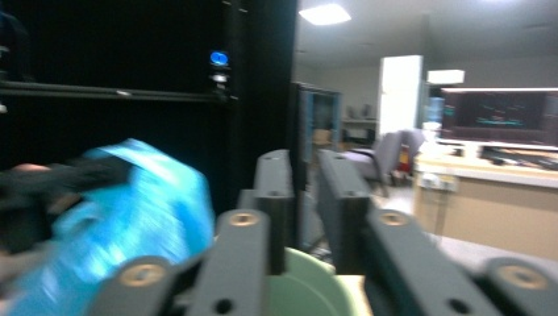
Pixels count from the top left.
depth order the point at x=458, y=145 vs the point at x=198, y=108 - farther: point at x=458, y=145
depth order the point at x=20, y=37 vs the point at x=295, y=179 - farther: point at x=295, y=179
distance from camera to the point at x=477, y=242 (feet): 5
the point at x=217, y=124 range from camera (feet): 5
